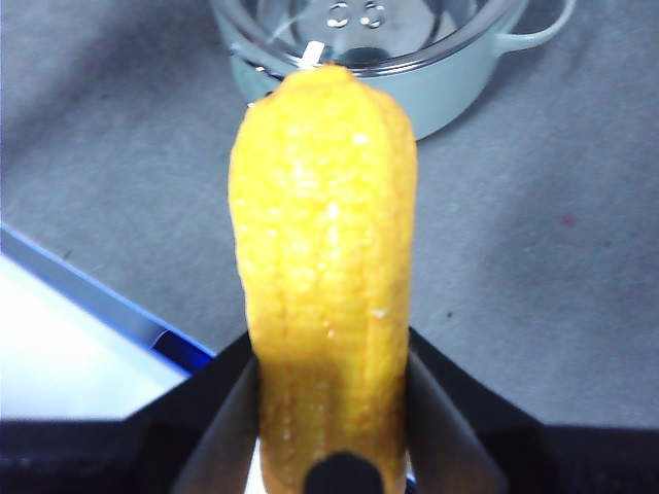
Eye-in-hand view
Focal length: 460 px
The vector from the grey table at (535, 268) to the surface at (122, 427) has a length of 39.8 cm.
Looking through the camera, the pot at (412, 72) is about 30.8 cm away.
The estimated depth of the surface at (485, 357) from the camera is 39.0 cm.
Measured in 3D, the distance from the pot at (412, 72) to the corn at (324, 279) is 25.2 cm.
Comparing how far the surface at (427, 209) and the corn at (324, 279) are from the camera, the farther is the surface at (427, 209).
The surface at (213, 26) has a depth from the camera of 47.2 cm.
